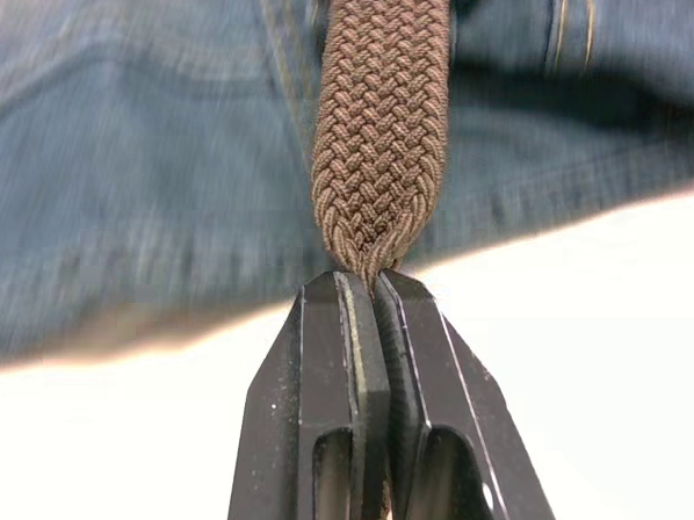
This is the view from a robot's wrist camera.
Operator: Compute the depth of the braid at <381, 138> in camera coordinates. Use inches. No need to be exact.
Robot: 4 in
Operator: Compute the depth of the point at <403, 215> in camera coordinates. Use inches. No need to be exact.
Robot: 4 in
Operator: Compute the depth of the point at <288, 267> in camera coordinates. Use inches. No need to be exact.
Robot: 5 in
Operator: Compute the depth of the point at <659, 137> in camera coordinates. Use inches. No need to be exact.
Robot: 7 in
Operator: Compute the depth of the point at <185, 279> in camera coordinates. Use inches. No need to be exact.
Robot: 5 in
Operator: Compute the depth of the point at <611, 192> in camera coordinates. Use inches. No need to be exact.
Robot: 7 in
